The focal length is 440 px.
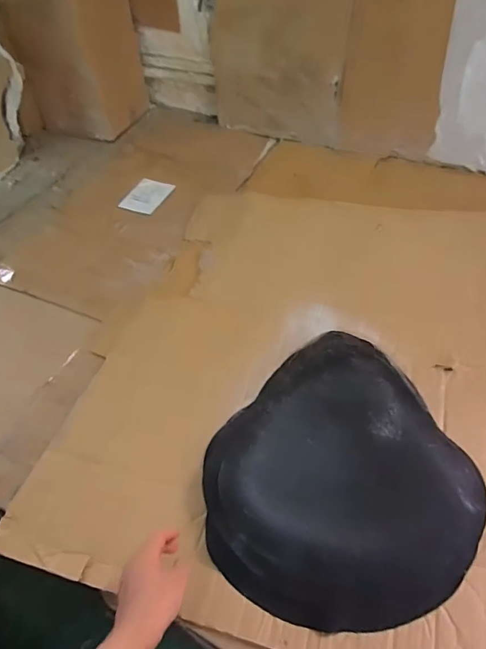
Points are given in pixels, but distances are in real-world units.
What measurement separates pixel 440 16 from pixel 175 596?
119.8 centimetres

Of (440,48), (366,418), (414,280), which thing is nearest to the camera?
(366,418)

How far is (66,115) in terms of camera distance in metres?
1.415

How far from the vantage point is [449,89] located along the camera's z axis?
1.058 metres

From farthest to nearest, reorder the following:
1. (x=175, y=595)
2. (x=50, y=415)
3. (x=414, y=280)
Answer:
(x=414, y=280) > (x=50, y=415) > (x=175, y=595)

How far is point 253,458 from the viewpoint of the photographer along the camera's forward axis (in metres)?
0.612

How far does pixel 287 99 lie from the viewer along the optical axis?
4.171 feet

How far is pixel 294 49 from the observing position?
1.192 metres

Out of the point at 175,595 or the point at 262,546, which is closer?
the point at 175,595

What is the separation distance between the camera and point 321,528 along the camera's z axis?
1.824ft

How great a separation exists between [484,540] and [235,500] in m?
0.325

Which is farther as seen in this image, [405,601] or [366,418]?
[366,418]

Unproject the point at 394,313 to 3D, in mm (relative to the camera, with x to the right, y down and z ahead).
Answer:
(283, -19, 821)

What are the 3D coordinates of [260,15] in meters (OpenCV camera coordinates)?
(0.048, -0.787, 1.179)

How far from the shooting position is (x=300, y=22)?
115.0cm

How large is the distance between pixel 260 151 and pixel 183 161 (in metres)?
0.223

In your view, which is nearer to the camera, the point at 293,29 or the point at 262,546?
the point at 262,546

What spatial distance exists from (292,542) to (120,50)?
4.593 feet

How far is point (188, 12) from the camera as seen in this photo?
1281mm

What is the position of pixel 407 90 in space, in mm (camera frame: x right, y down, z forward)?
(401, -565, 1098)

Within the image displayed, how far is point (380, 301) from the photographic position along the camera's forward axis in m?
0.847

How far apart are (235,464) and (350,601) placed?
0.721 ft

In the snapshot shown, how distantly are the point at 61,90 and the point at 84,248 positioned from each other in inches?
23.73
